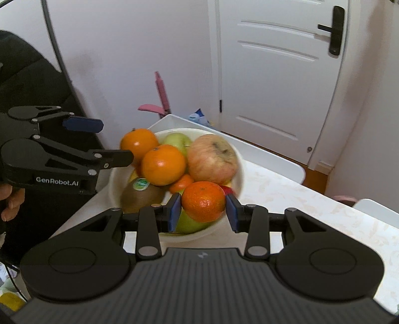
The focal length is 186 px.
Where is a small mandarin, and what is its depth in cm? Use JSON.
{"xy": [203, 200], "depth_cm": 12.9}
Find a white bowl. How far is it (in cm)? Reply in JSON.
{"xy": [240, 159], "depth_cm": 27.1}
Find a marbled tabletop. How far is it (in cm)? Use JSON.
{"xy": [311, 199], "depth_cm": 24.3}
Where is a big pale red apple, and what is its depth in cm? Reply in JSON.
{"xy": [212, 158], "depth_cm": 22.8}
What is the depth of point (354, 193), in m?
0.58
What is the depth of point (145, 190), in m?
0.23
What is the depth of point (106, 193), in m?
0.27
